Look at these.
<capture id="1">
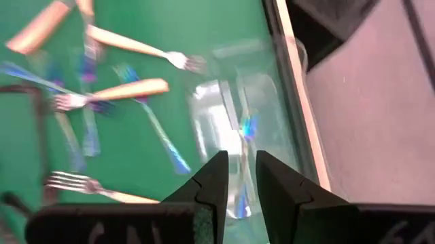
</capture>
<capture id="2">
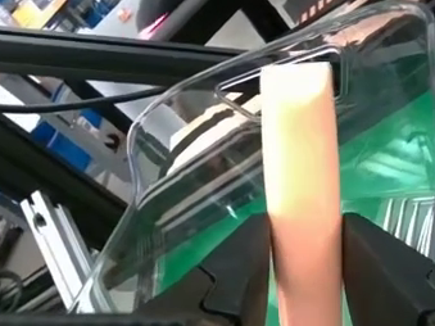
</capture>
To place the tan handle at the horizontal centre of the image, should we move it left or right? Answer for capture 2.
Left
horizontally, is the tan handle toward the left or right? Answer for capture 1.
Left
